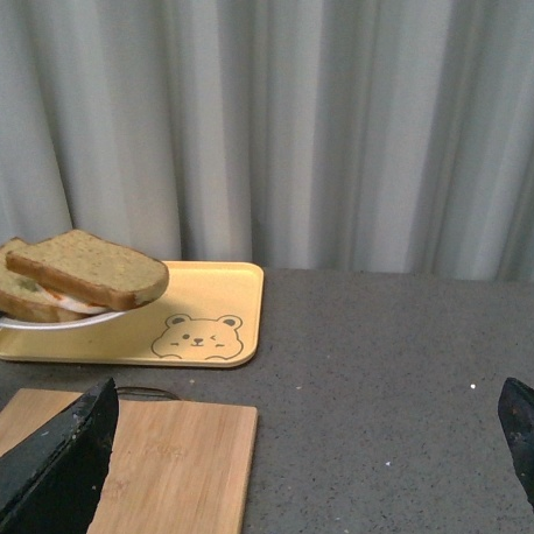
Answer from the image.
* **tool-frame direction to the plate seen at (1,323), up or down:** down
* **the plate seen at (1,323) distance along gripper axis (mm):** 256
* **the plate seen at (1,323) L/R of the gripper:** left
